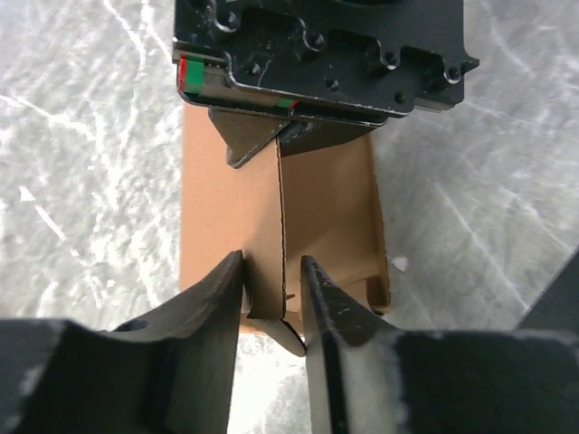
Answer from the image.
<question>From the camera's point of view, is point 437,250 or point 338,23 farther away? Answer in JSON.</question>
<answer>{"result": "point 437,250"}</answer>
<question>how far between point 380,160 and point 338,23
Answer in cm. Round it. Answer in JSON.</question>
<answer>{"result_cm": 18}</answer>
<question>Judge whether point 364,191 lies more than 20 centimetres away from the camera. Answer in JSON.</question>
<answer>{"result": true}</answer>
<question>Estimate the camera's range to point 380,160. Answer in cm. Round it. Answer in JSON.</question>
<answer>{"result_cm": 25}</answer>
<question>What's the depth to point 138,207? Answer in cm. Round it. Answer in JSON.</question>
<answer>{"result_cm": 32}</answer>
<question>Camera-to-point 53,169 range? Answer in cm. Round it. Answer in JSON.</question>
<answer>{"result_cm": 37}</answer>
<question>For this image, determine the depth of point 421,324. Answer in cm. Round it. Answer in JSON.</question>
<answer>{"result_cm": 22}</answer>
